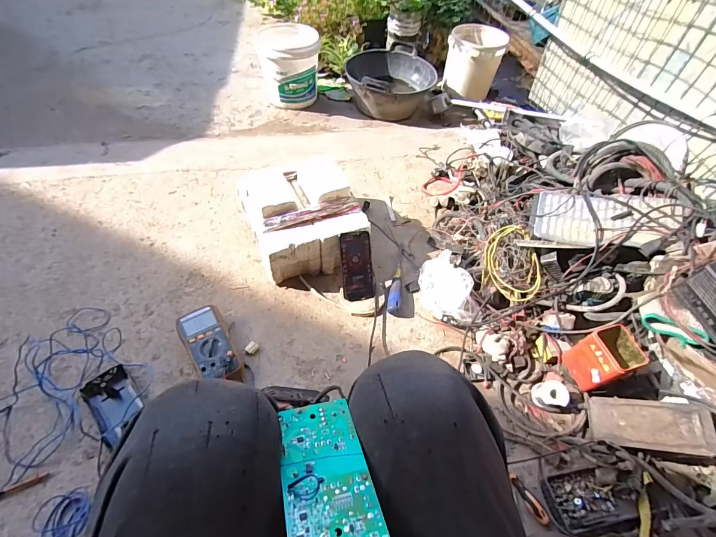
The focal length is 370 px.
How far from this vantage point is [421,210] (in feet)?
3.800

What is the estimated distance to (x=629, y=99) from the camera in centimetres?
115.3

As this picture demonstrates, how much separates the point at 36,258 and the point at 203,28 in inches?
62.25

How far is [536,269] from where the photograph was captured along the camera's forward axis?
0.881m

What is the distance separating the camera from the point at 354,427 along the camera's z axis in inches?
12.62

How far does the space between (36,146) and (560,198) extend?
1722mm

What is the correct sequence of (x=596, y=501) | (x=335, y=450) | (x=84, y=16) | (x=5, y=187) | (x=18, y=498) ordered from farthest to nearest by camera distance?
(x=84, y=16), (x=5, y=187), (x=596, y=501), (x=18, y=498), (x=335, y=450)

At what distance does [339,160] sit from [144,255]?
69.4cm

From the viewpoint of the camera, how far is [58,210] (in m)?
1.057

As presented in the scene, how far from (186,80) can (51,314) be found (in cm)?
129.7

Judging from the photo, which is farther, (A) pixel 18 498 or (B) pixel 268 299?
(B) pixel 268 299

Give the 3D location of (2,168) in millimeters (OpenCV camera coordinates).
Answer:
(-1143, -321, 1187)

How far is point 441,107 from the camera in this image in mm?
1546

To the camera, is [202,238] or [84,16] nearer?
[202,238]

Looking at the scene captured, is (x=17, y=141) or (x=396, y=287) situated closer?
(x=396, y=287)

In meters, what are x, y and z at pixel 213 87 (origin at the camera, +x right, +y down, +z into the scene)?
(-0.652, -0.815, 1.663)

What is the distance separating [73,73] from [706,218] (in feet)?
7.705

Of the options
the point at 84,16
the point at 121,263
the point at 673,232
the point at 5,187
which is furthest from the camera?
the point at 84,16

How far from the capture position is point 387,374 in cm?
32.3

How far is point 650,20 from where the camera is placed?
103.2 centimetres

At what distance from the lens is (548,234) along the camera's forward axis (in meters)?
0.853

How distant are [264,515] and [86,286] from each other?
2.915 feet

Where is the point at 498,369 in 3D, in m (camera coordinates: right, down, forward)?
(0.310, 0.223, 0.814)
